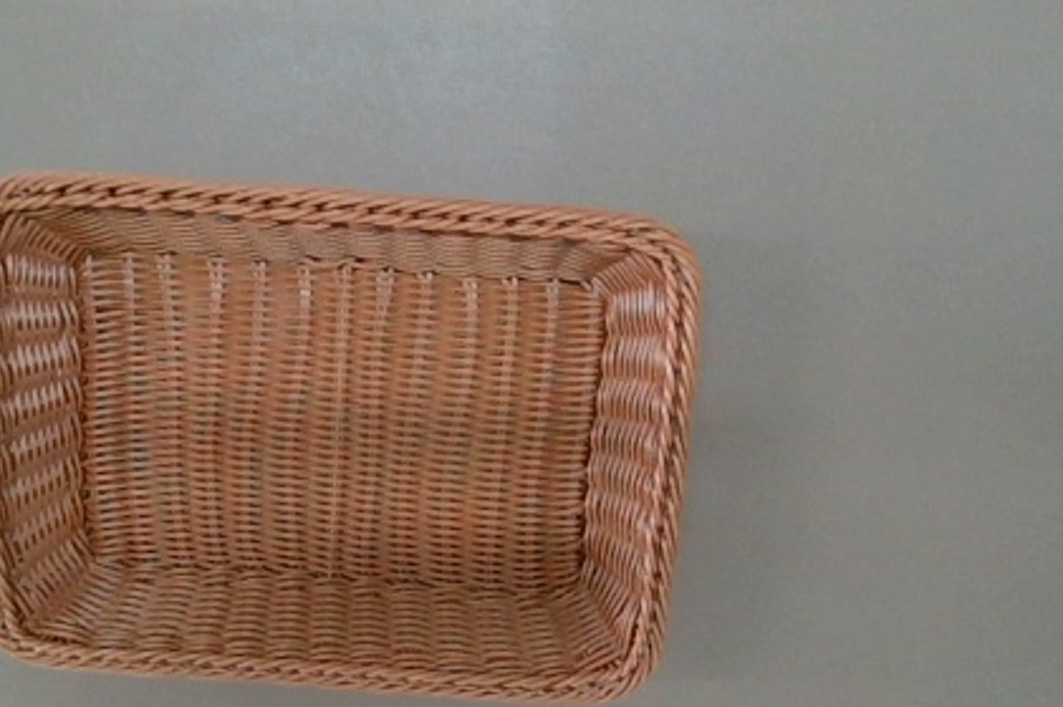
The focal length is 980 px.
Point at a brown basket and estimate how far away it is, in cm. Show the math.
Position in the image: (304, 438)
Endpoints: (301, 681), (337, 193)
Apparent size = √((337 − 301)² + (681 − 193)²) = 489 px
Physical size ≈ 23.8 cm
Distance from the camera = focal length × physical size / apparent size = 980 × 23.8 / 489 = 47.7 cm
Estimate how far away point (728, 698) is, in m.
0.554
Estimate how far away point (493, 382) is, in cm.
51.4
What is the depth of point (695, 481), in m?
0.530
